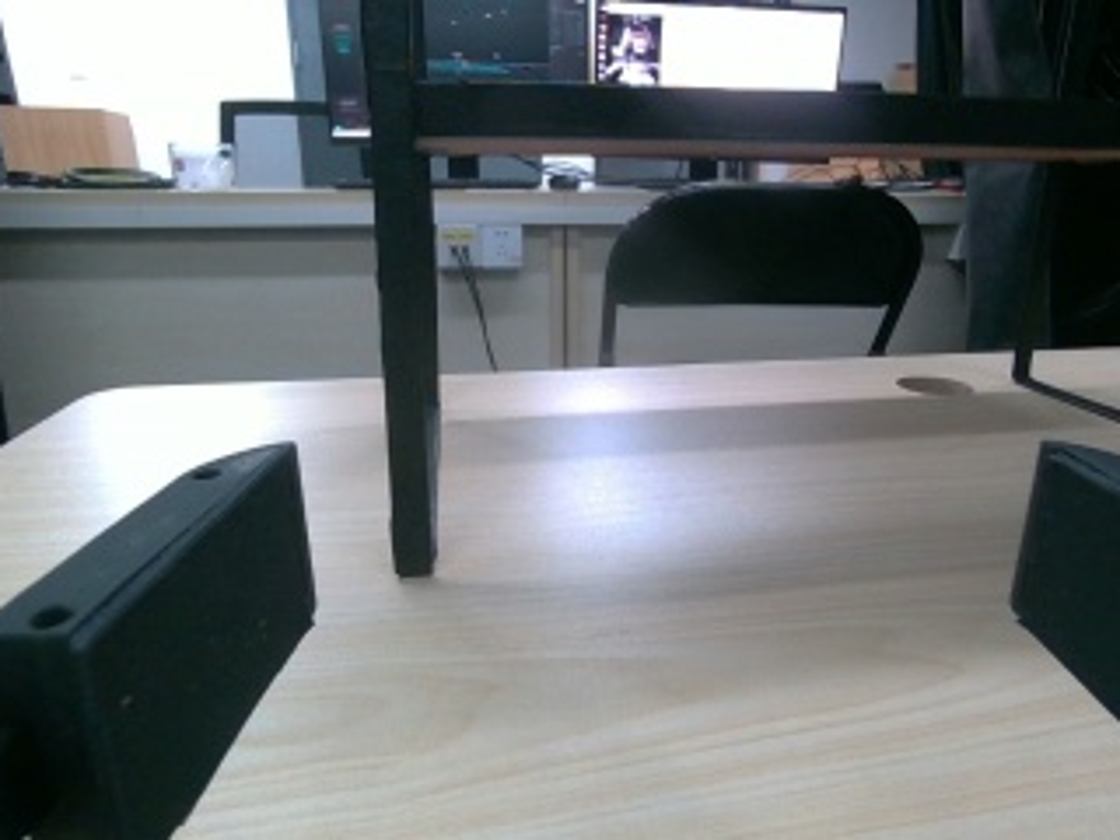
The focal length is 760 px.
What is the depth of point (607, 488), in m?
0.344
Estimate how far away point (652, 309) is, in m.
1.484
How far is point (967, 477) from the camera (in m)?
0.356
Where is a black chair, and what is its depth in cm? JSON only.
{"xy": [764, 264], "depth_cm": 100.6}
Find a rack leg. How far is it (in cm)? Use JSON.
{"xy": [411, 351], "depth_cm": 22.8}
